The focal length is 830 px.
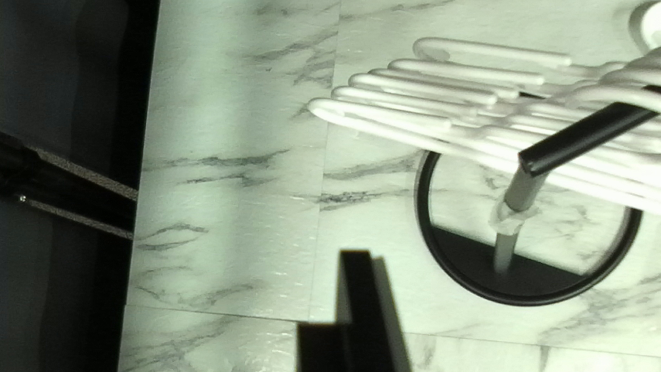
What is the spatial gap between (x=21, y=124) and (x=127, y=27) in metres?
0.22

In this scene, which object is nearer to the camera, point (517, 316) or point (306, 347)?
point (306, 347)

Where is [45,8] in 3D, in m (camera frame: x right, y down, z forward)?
(-0.251, -0.154, 0.757)

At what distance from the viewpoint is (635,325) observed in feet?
2.02

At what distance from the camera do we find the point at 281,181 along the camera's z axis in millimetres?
684

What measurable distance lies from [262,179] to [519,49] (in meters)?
0.22

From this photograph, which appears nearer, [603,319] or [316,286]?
[603,319]

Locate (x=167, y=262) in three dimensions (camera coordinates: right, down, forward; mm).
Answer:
(-133, 62, 687)

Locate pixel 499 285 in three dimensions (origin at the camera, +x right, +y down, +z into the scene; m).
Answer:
(0.124, 0.074, 0.632)

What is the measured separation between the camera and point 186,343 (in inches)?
26.37

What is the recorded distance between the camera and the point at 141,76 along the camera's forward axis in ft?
2.47

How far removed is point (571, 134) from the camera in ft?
0.99

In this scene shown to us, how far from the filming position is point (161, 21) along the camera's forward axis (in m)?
0.73

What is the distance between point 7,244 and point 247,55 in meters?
0.26

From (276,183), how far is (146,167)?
112mm

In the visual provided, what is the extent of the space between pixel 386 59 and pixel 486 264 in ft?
0.59

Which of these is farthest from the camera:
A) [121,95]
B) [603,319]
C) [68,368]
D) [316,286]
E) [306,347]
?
[121,95]

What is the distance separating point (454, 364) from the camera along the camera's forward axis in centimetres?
63.1

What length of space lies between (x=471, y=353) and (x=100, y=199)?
42.0 centimetres

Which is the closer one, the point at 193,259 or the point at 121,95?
the point at 193,259

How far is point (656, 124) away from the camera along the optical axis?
318 millimetres

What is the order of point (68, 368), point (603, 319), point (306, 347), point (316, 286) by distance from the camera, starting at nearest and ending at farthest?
point (306, 347)
point (603, 319)
point (316, 286)
point (68, 368)

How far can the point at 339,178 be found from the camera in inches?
26.63
